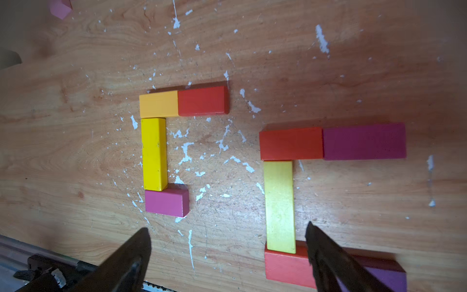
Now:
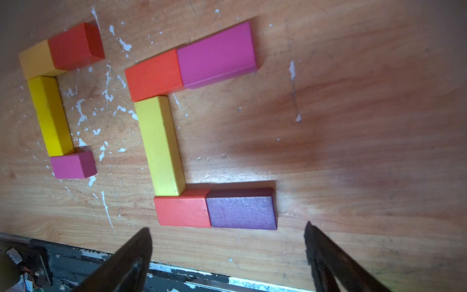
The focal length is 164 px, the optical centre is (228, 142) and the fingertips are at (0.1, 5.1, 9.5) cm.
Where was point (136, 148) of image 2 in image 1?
[243, 196]
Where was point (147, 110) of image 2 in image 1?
[277, 170]
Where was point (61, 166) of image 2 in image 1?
[156, 200]
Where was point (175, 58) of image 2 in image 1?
[320, 135]
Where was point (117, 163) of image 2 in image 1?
[217, 207]
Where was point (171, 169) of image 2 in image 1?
[291, 227]
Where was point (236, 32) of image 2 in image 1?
[390, 128]
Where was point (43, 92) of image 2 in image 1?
[158, 131]
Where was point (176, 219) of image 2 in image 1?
[289, 276]
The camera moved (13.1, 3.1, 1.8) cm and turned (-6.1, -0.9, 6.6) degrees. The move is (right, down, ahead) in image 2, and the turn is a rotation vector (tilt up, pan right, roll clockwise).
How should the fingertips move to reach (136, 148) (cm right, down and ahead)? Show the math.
Same point in image 1: (243, 196)
Lens distortion: small
Corrected for the turn = (243, 196) rotated by (6.1, 0.9, -6.6) degrees = (250, 175)
Shift in x = 250 - 136 = 114 px
Pixels from centre = 250 - 228 = 22 px
Depth = (focal length × move right - pixels from centre × move ahead) / shift = (164 × 13.1 - 22 × 1.8) / 114 = (2148.4 - 39.6) / 114 = 2108.8 / 114 = 18.5 cm
Right of the camera ≈ -10.4 cm
Down from the camera ≈ 0.5 cm
Offset = (right, down, depth) - fingertips = (-10.4, 0.5, 18.5) - (0.1, 5.1, 9.5) = (-10.5, -4.6, 9.0) cm
Between the fingers? no
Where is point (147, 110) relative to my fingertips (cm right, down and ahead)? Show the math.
Same point in image 1: (277, 170)
Lens distortion: small
Corrected for the turn = (277, 170) rotated by (6.1, 0.9, -6.6) degrees = (281, 147)
Shift in x = 281 - 147 = 134 px
Pixels from centre = 281 - 228 = 53 px
Depth = (focal length × move right - pixels from centre × move ahead) / shift = (164 × 13.1 - 53 × 1.8) / 134 = (2148.4 - 95.4) / 134 = 2053 / 134 = 15.3 cm
Right of the camera ≈ -7.6 cm
Down from the camera ≈ -2.8 cm
Offset = (right, down, depth) - fingertips = (-7.6, -2.8, 15.3) - (0.1, 5.1, 9.5) = (-7.7, -7.9, 5.8) cm
Between the fingers? no
